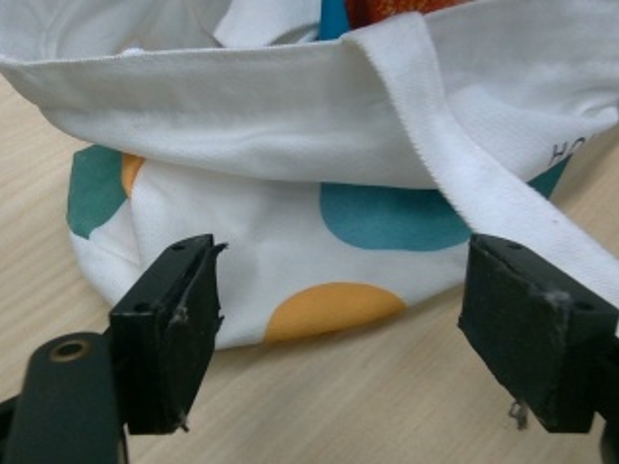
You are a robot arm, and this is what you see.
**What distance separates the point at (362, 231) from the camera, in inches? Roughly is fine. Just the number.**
6

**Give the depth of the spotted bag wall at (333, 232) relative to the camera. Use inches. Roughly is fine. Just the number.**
6

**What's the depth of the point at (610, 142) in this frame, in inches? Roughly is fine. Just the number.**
8

